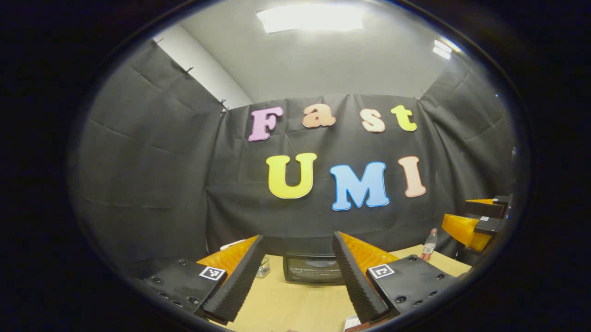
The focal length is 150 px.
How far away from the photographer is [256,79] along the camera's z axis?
2281mm

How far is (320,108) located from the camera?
1.16 meters

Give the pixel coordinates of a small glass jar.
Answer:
[264,267]

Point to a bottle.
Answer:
(430,243)

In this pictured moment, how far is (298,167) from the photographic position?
39.69 inches

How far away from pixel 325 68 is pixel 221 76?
1803 millimetres

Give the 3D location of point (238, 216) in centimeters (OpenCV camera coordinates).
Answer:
(-41.0, 38.7, 95.2)

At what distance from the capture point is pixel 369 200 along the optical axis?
83.5cm

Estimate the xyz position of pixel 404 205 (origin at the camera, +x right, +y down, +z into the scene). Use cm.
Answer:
(71.5, 27.7, 75.2)

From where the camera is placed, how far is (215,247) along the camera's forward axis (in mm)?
903

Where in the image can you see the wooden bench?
(286, 304)

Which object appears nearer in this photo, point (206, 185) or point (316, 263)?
point (316, 263)

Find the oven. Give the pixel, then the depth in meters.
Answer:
(310, 268), 0.468 meters

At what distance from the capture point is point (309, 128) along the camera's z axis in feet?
3.62

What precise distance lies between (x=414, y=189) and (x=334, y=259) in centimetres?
77.8

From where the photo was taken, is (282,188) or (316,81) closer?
(282,188)

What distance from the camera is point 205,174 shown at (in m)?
1.01

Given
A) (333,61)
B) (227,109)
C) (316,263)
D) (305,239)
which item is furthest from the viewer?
(333,61)

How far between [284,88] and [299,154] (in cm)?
225.3

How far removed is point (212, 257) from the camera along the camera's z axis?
8.1 centimetres

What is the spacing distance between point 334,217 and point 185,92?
1603 mm
